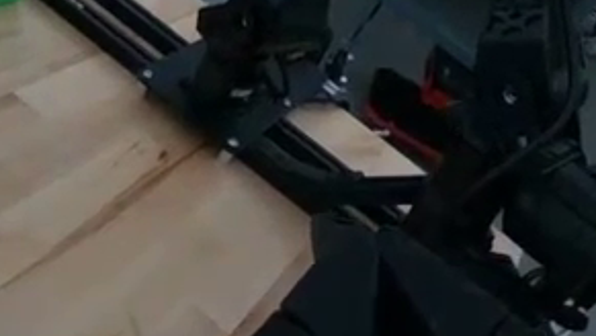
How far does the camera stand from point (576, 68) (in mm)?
410

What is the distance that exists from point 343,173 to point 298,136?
0.060 metres

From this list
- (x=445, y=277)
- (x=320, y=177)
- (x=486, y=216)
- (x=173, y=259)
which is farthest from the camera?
(x=320, y=177)

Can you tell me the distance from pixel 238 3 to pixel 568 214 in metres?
0.323

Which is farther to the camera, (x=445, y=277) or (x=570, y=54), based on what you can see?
(x=570, y=54)

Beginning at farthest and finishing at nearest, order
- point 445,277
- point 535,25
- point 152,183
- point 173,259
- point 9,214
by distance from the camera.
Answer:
point 152,183 > point 173,259 > point 9,214 > point 535,25 > point 445,277

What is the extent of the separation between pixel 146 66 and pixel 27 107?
119 mm

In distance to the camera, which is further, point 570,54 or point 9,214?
point 9,214

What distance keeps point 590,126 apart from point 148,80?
10.029 ft

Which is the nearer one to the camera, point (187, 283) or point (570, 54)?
point (570, 54)

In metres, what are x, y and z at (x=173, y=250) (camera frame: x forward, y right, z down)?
(0.541, -0.100, 0.067)

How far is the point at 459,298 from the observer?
0.077 meters

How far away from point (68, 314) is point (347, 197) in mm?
265

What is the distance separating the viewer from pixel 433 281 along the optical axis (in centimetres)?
8.3

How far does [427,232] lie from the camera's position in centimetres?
48.4

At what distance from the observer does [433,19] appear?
2.237m

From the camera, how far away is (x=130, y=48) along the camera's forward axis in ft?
2.189

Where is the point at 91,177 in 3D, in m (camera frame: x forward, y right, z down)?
(0.554, -0.170, 0.007)

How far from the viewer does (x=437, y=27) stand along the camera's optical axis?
7.300 feet

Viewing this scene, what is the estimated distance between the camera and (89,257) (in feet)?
1.646

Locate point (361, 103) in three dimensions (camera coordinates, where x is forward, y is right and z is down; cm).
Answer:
(233.0, 22.5, -22.8)

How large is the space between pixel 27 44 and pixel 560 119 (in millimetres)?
479

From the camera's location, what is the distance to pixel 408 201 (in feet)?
1.940
